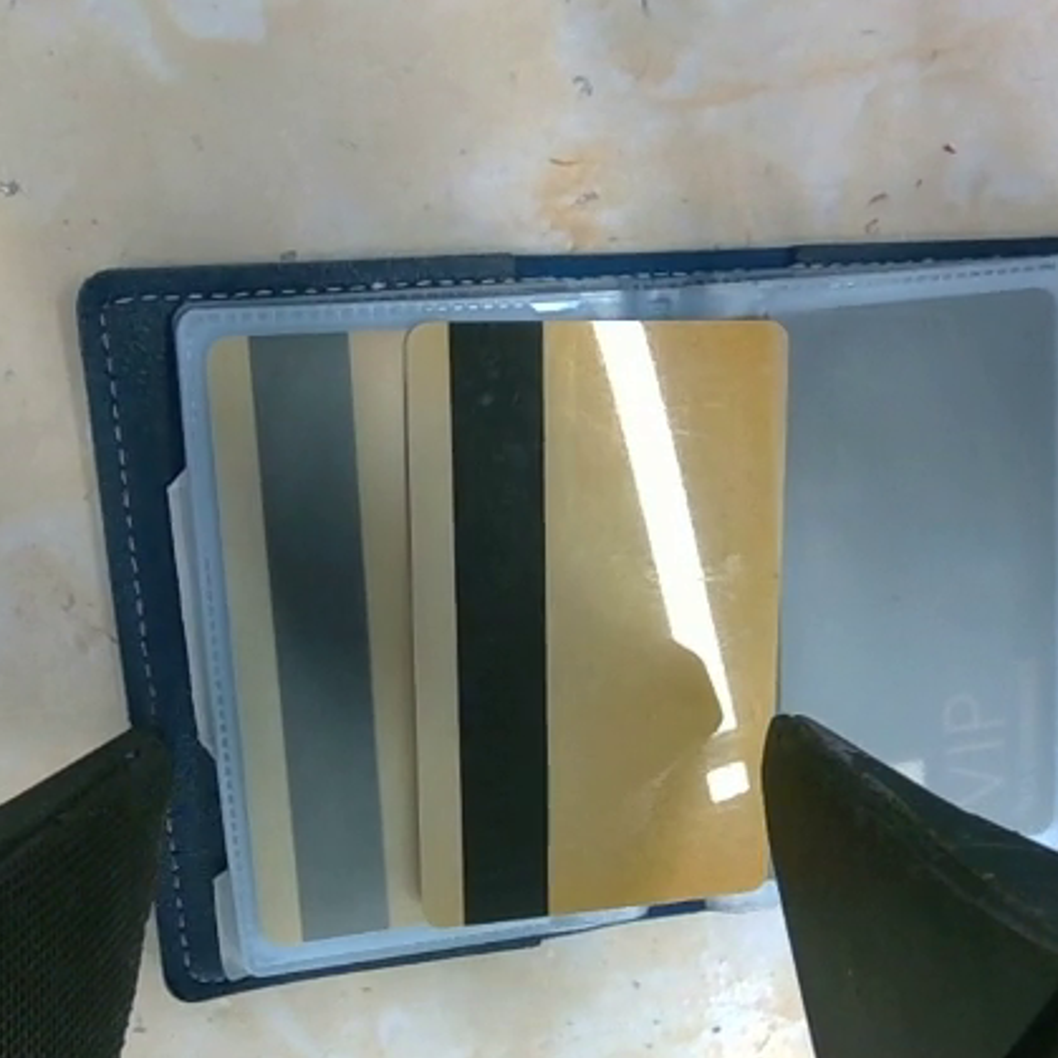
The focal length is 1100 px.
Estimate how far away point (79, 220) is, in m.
0.14
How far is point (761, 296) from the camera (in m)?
0.16
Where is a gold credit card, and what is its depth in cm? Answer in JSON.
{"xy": [592, 425], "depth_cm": 15.1}
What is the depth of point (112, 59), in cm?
13.9
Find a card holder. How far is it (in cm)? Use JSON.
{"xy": [145, 306], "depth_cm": 14.4}
